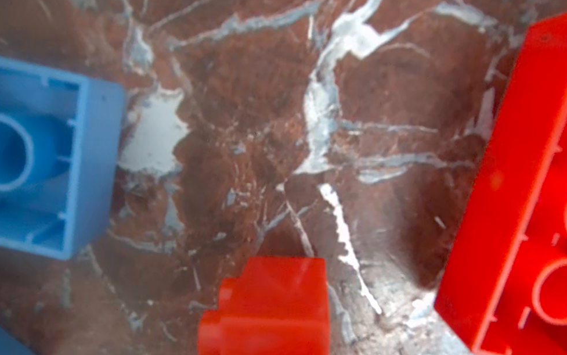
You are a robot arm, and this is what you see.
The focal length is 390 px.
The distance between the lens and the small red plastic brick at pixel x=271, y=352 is 67 millimetres.
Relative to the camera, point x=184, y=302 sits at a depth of 98 millimetres.
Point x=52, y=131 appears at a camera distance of 75 millimetres.
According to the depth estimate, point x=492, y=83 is 95 millimetres from the camera.
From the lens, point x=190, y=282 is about 97 millimetres away.
